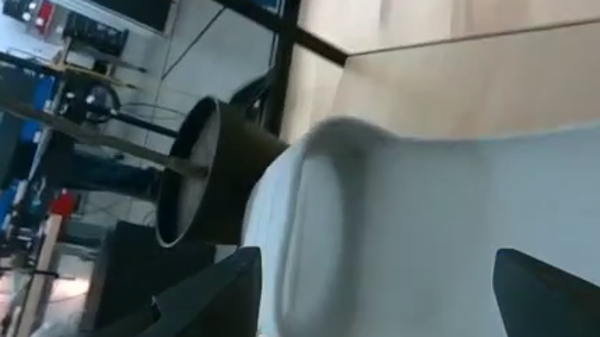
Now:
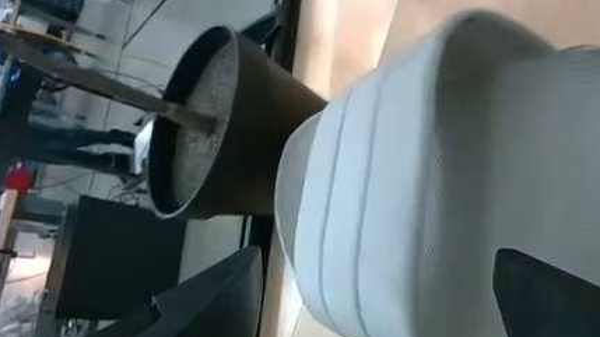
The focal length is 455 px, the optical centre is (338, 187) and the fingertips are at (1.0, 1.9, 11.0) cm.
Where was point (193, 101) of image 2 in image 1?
[196, 151]
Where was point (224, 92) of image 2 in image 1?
[211, 150]
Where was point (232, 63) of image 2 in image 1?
[216, 130]
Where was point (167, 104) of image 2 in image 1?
[169, 158]
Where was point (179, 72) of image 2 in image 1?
[183, 130]
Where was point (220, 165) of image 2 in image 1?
[205, 207]
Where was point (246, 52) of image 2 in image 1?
[228, 120]
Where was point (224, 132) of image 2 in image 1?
[207, 182]
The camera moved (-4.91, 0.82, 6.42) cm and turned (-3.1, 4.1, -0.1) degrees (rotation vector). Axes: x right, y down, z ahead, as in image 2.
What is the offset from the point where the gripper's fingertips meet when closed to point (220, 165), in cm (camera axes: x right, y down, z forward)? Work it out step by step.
Same point in image 1: (205, 207)
Lens distortion: small
With the camera's turn undone = (205, 207) rotated by (3.1, -4.1, 0.1) degrees = (169, 182)
Disparity in x = 169 - 220 = -51 px
Pixels from centre = 169 - 338 = -169 px
Depth = (focal length * move right - pixels from centre * move ahead) / disparity = (455 * (-4.91) - (-169) * 6.42) / (-51) = (-2234.05 - (-1084.98)) / (-51) = -1149.07 / (-51) = 22.5 cm
Right of the camera = (x - centre x) * depth / focal length = (220 - 338) * 22.5 / 455 = -5.8 cm
Down from the camera = (y - centre y) * depth / focal length = (165 - 187) * 22.5 / 455 = -1.1 cm
From the fingertips = (right, down, depth) - fingertips = (-5.8, -1.1, 22.5) - (1.0, 1.9, 11.0) = (-6.8, -3.0, 11.5) cm
Would the fingertips close on that exact spot? no
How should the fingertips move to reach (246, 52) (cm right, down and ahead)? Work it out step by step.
Same point in image 1: (228, 120)
Lens distortion: small
With the camera's turn undone = (228, 120) rotated by (3.1, -4.1, 0.1) degrees = (192, 93)
Disparity in x = 192 - 246 = -54 px
Pixels from centre = 192 - 338 = -146 px
Depth = (focal length * move right - pixels from centre * move ahead) / disparity = (455 * (-4.91) - (-146) * 6.42) / (-54) = (-2234.05 - (-937.32)) / (-54) = -1296.73 / (-54) = 24.0 cm
Right of the camera = (x - centre x) * depth / focal length = (246 - 338) * 24.0 / 455 = -4.9 cm
Down from the camera = (y - centre y) * depth / focal length = (52 - 187) * 24.0 / 455 = -7.1 cm
From the fingertips = (right, down, depth) - fingertips = (-4.9, -7.1, 24.0) - (1.0, 1.9, 11.0) = (-5.9, -9.0, 13.0) cm
Would the fingertips close on that exact spot? no
